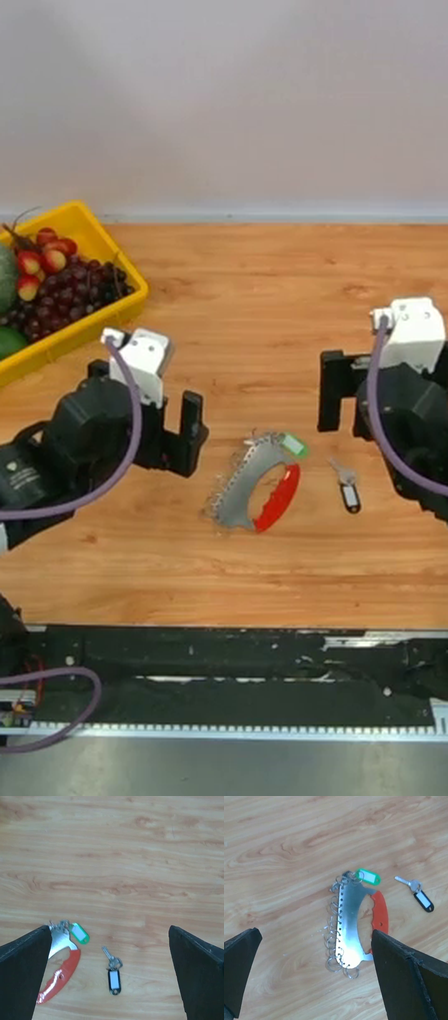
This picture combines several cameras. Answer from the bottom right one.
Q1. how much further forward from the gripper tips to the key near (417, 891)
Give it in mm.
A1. 174

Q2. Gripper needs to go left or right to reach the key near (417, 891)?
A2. right

